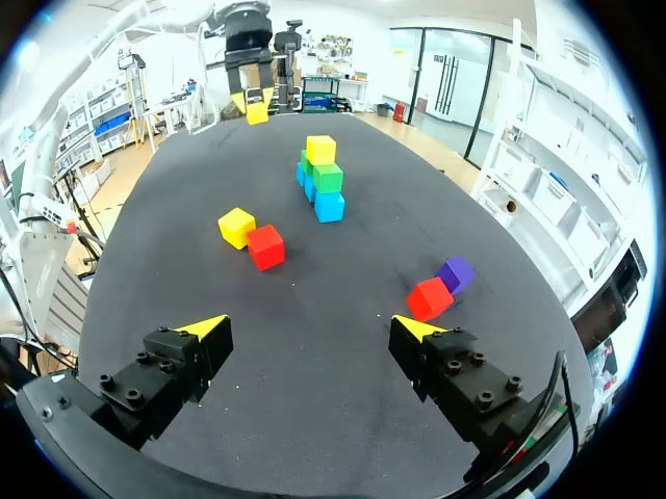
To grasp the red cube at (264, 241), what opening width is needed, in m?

I'd estimate 0.034 m.

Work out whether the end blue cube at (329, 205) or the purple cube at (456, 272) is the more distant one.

Farther: the end blue cube

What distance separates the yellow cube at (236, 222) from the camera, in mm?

Looks like 222 mm.

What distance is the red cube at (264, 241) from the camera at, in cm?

Estimated at 20.7 cm.

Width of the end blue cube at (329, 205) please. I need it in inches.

Around 1.4 in across.

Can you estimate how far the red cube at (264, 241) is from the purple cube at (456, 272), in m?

About 0.198 m apart.

